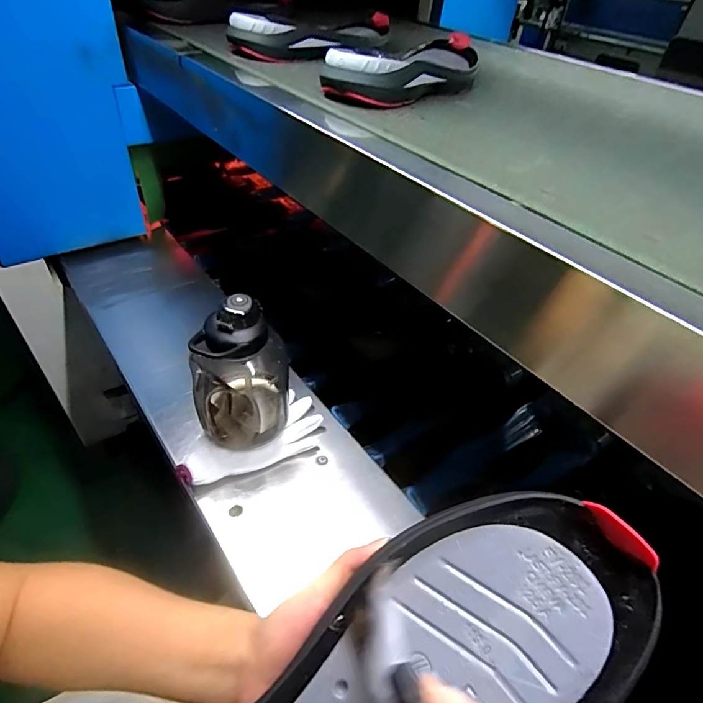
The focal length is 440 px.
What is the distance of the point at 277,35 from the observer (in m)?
0.624

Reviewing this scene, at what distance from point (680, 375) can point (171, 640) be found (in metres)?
0.626

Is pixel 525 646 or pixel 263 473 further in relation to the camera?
pixel 263 473

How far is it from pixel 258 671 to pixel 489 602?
139 millimetres

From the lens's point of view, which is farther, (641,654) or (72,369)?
(72,369)

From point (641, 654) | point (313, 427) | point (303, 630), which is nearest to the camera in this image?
point (641, 654)

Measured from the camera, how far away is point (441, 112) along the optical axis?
53.6 cm

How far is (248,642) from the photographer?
268mm

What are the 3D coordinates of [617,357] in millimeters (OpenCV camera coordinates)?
(373, 8, 618)

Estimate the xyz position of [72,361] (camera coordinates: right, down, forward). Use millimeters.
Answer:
(-728, 27, 1151)

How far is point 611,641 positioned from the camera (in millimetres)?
219

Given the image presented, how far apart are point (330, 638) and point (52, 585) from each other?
0.199 meters

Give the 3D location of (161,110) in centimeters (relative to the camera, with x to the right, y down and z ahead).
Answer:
(-34.9, -44.3, 81.0)

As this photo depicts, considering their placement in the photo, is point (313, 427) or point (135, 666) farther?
point (313, 427)

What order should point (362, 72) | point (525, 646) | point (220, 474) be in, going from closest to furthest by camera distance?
point (525, 646)
point (362, 72)
point (220, 474)

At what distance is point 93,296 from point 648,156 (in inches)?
35.69

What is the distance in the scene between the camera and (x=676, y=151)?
1.603 feet

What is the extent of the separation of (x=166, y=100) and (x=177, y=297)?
0.354 m

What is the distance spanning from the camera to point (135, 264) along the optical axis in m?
0.935

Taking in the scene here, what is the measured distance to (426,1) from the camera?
3.551 ft

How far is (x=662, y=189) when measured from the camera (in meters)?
0.405

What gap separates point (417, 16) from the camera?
1.106 meters

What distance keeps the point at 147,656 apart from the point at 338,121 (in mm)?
534
